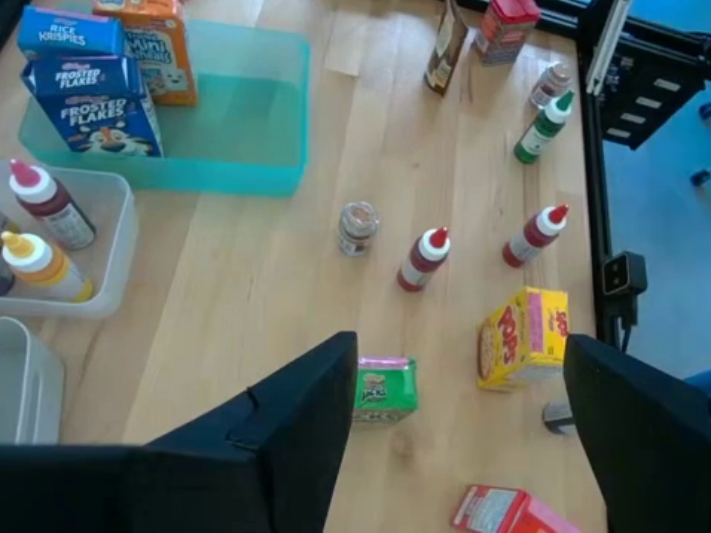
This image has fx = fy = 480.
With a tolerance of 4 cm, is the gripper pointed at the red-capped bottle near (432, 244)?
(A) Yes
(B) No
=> B
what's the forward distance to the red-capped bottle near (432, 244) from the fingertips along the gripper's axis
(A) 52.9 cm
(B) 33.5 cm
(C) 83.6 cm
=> B
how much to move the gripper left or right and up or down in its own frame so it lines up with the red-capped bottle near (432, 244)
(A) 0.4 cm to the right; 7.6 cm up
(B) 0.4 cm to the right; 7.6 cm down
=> B
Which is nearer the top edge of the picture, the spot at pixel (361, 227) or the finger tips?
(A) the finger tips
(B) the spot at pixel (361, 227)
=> B
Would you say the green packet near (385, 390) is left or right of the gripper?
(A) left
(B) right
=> A
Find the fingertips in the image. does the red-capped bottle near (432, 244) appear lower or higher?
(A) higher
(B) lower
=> A
